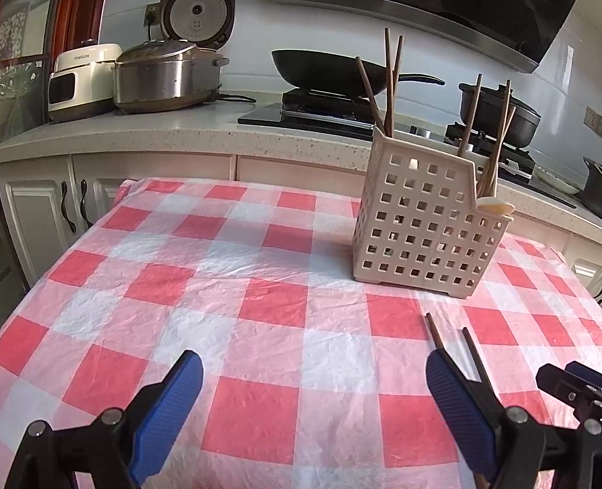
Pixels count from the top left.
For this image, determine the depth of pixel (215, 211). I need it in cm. 40.4 centimeters
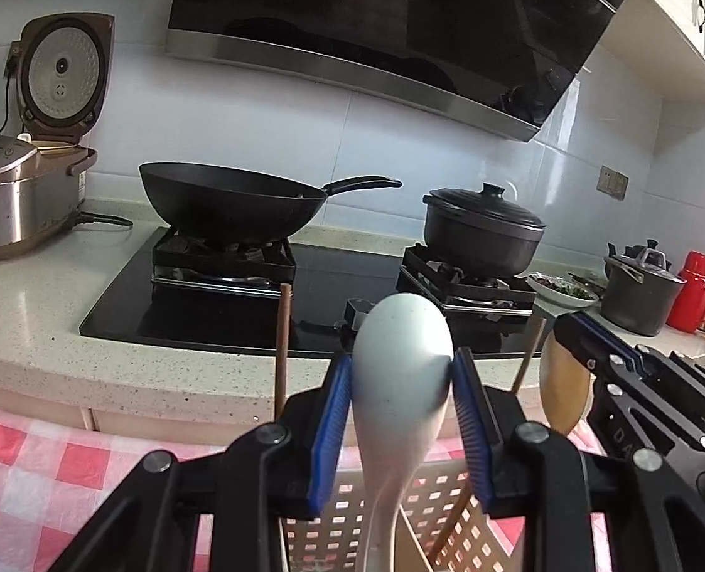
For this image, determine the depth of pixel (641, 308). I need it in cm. 70.9 centimeters
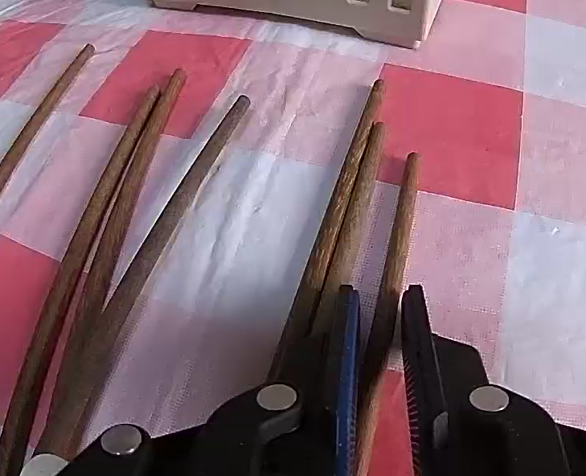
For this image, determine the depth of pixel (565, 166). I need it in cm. 15.0 centimeters
